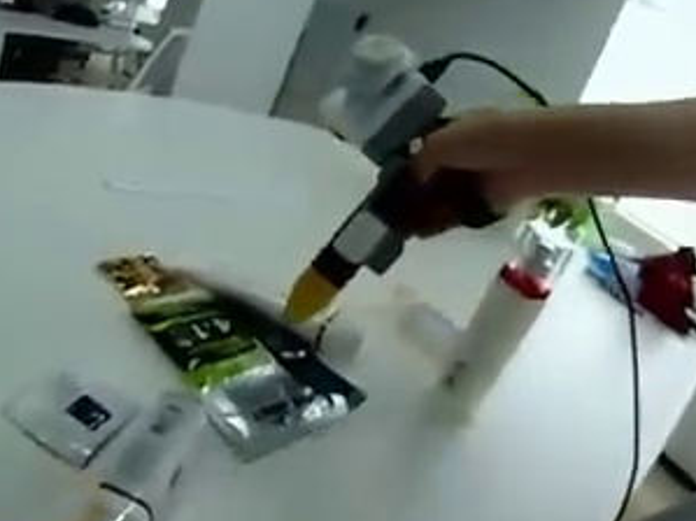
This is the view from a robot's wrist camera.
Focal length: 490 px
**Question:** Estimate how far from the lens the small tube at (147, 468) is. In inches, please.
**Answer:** 8.1 in, roughly.

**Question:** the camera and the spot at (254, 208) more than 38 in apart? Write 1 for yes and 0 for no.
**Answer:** 0

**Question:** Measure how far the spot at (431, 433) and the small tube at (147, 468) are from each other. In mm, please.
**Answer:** That's roughly 224 mm.

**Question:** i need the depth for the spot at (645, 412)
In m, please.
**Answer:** Somewhere near 0.547 m.

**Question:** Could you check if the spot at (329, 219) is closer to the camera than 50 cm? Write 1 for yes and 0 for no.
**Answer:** 0

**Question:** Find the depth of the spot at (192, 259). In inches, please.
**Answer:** 18.1 in.

